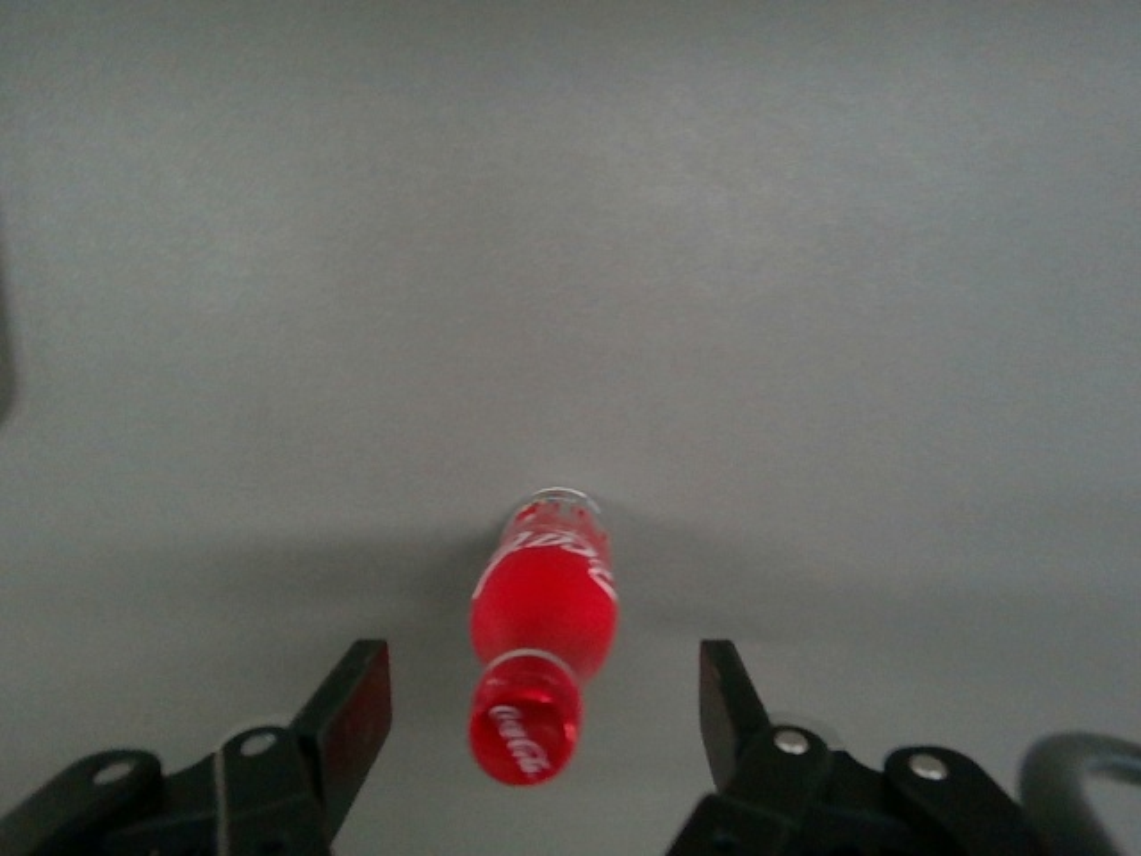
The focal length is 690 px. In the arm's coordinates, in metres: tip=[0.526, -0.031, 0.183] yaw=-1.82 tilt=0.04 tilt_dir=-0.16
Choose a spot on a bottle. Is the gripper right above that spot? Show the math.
Bottle: at (544, 601)
Where the gripper would land: (550, 577)
Error right in the picture ≈ -0.001 m
Error up in the picture ≈ -0.004 m
Picture right, in the arm's axes = (cos(yaw), sin(yaw)) = (cos(-1.82), sin(-1.82)) = (-0.247, -0.969)
Picture up, in the arm's axes = (-sin(yaw), cos(yaw)) = (0.969, -0.247)
Move = error right × picture right + error up × picture up = -0.001 × (-0.247, -0.969) + (-0.004) × (0.969, -0.247) = (-0.004, 0.002) m
New position = tip + move = (0.526, -0.031) + (-0.004, 0.002) = (0.522, -0.029) m
Distance to move = √((-0.004)² + 0.002²) = 0.004 m
Lined up (within 0.02 m)? 0.004 < 0.02, so yes
